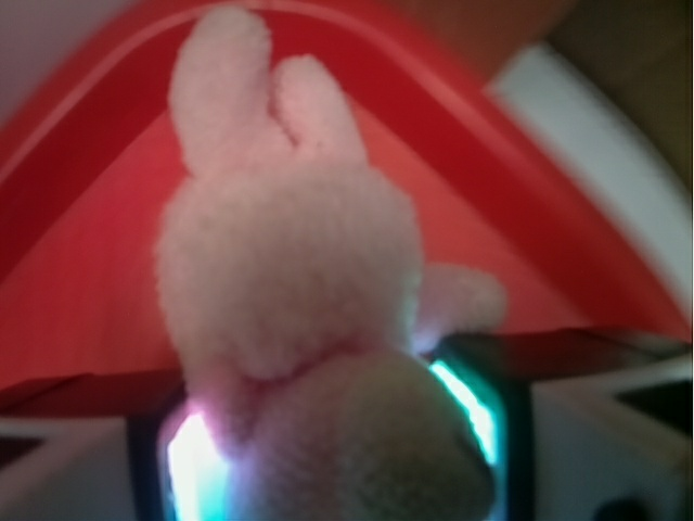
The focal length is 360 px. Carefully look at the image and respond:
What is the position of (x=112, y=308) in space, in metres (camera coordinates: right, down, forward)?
(-0.068, 0.013, 0.109)

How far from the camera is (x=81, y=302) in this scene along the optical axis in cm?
10.8

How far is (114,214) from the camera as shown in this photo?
112 mm

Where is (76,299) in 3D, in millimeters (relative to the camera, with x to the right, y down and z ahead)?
(-80, 10, 108)

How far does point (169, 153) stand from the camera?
0.114m

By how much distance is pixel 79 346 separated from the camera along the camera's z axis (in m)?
0.107

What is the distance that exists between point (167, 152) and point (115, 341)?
0.062 m

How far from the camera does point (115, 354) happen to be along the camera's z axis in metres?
0.107

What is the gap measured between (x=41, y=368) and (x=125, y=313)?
1.29 inches

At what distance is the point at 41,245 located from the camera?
11.0 cm

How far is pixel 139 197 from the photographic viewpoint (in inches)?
4.44

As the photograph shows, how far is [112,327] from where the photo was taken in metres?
0.108

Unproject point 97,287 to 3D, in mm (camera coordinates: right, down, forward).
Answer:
(-73, 7, 109)

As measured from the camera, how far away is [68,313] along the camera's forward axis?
108 millimetres

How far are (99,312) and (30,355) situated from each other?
0.027 m
